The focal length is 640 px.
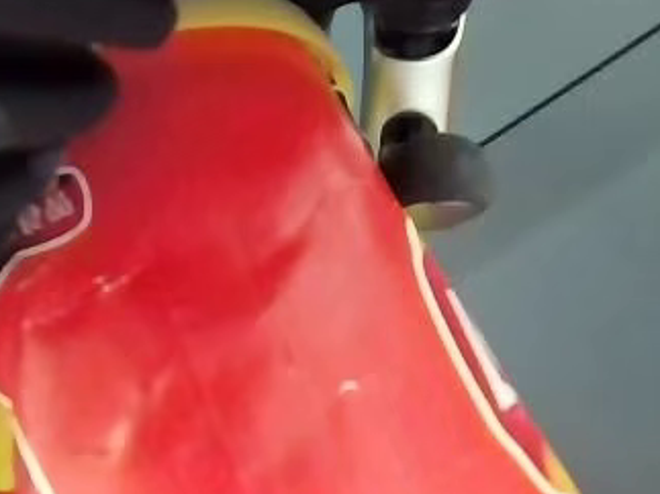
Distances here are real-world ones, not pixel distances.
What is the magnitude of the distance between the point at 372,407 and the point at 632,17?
23.9cm

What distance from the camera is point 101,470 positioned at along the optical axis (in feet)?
0.219

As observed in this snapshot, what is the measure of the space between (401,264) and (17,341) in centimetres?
4.6

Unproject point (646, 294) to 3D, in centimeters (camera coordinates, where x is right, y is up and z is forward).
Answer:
(11.0, -1.7, 25.2)

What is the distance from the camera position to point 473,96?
0.857ft

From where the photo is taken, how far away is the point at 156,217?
76mm

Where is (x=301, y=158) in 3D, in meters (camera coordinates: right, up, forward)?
(-0.004, 0.011, 0.081)

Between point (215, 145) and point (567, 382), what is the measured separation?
206mm

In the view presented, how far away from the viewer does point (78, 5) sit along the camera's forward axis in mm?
51

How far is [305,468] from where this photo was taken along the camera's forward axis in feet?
0.227

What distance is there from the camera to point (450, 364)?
3.00 inches

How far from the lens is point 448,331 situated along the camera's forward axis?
79mm

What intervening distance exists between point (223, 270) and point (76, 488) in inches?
1.13

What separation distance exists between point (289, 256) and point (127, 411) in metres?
0.026

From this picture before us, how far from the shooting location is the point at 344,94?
0.102 meters

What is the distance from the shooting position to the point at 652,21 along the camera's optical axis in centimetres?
26.0

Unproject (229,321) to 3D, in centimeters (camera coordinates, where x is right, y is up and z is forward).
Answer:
(-1.2, -0.9, 7.4)

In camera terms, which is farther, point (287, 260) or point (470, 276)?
point (470, 276)

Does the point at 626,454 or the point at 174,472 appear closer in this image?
the point at 174,472

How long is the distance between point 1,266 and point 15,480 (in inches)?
0.96
